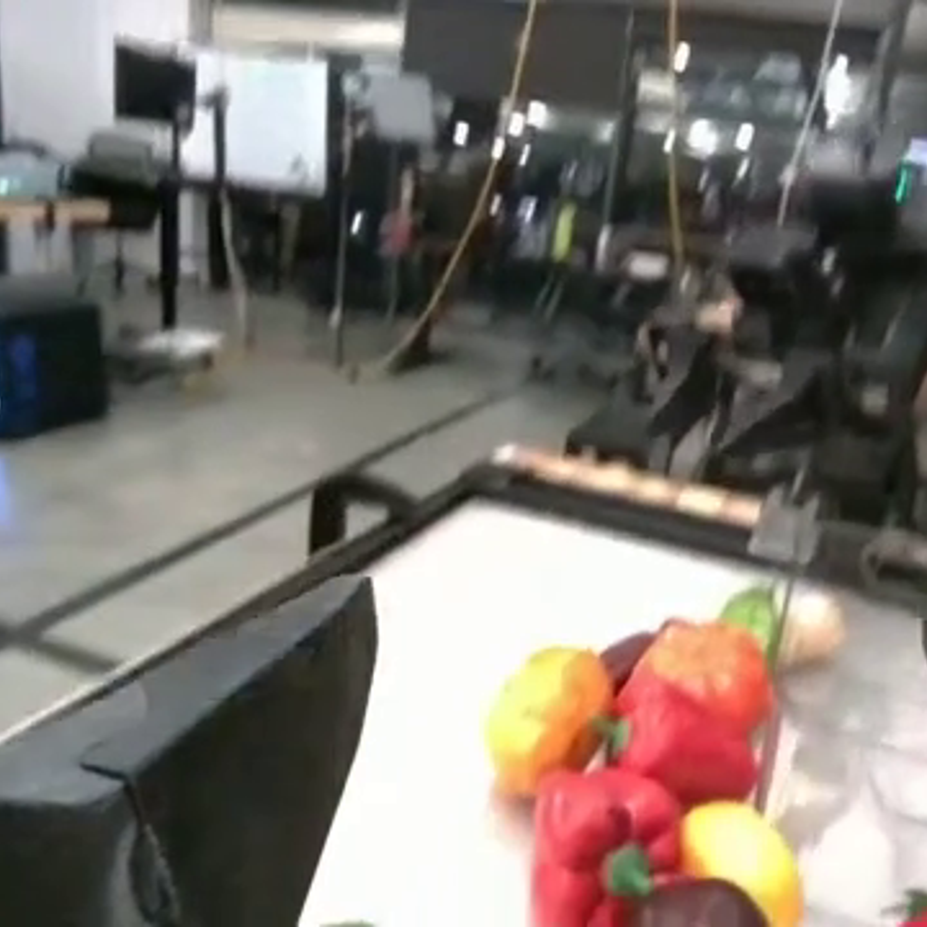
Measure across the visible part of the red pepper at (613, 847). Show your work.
Actual size ≈ 6.0 cm
Endpoints: (536, 847), (678, 847)
Size in pixels = 678 - 536 = 142 px
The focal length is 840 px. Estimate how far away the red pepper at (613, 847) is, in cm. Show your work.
Depth = focal length · actual size / size in pixels = 840 · 6.0 / 142 = 35.5 cm
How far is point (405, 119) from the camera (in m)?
4.647
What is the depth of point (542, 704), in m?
0.418
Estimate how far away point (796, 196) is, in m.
0.520
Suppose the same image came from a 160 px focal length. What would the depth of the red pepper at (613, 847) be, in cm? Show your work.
Depth = focal length · actual size / size in pixels = 160 · 6.0 / 142 = 6.8 cm
